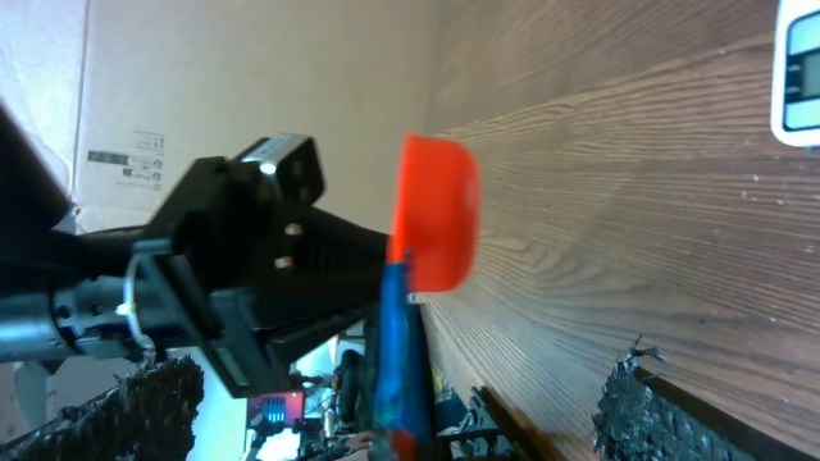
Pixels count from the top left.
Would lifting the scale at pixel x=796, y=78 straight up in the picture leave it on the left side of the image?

no

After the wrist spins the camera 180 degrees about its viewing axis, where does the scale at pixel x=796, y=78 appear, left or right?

left

